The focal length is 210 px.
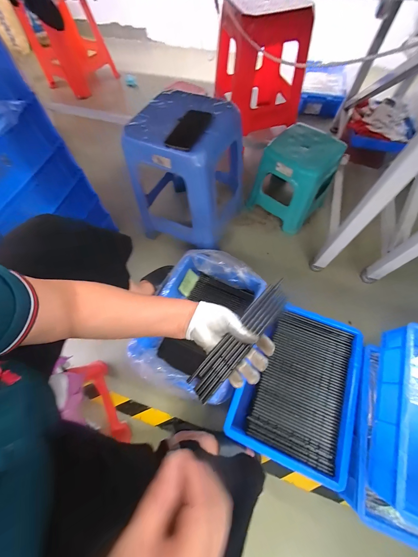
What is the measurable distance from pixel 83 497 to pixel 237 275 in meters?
0.613

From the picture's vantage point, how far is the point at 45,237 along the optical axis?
1.536 ft

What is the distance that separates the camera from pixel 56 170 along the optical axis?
62.5cm

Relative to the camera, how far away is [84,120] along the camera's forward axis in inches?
48.43

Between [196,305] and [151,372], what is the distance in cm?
34.8

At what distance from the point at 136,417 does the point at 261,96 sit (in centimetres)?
170.6

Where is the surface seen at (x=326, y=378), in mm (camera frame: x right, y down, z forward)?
(354, 302, 636)

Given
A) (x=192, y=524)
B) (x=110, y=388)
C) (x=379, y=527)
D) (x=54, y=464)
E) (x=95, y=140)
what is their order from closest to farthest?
(x=192, y=524) → (x=54, y=464) → (x=379, y=527) → (x=110, y=388) → (x=95, y=140)

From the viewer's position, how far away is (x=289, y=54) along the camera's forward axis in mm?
884

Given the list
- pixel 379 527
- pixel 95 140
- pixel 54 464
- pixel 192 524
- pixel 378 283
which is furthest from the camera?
pixel 95 140

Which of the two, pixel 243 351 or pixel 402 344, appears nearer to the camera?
pixel 243 351

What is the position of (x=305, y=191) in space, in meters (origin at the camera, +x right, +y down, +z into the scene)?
(0.357, -0.322, 0.780)

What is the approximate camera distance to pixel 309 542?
74.9 centimetres

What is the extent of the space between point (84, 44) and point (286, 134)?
5.592 ft

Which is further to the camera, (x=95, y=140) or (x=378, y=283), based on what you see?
(x=95, y=140)

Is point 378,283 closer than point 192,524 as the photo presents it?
No

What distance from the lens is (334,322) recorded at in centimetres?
67.2

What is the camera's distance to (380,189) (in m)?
0.519

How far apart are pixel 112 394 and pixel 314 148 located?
3.531 feet

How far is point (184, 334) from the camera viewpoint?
1.182 feet

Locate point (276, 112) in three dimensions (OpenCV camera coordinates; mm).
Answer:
(343, -842, 1076)

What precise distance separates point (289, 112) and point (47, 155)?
112.8 cm

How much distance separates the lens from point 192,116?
591mm
